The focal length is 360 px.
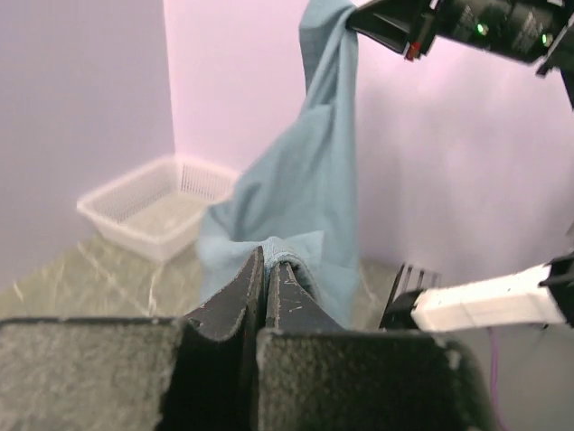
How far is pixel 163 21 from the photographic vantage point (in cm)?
85.5

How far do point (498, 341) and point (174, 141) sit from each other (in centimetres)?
94.8

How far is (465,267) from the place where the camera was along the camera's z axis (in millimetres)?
825

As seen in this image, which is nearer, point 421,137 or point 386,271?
point 421,137

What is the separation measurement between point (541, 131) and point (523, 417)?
498mm

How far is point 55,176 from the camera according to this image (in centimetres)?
73.3

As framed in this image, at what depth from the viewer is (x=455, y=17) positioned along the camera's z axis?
35.1 centimetres

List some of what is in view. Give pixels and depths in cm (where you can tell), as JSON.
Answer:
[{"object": "cloth", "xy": [296, 194]}, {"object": "basket", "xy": [146, 202], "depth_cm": 97.5}]

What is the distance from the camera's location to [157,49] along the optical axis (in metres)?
0.868

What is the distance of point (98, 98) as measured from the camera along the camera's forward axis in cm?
76.8

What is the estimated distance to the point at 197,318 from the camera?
7.9 centimetres

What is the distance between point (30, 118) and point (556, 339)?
1136mm

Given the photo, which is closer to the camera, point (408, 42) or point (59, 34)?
point (408, 42)

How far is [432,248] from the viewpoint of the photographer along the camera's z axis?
839mm

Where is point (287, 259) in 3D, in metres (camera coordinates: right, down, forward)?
(0.000, 0.017, 0.133)

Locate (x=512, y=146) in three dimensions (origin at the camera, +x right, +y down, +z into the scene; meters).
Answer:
(0.428, -0.130, 0.667)

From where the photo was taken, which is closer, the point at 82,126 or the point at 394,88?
the point at 394,88

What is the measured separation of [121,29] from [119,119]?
0.195 metres
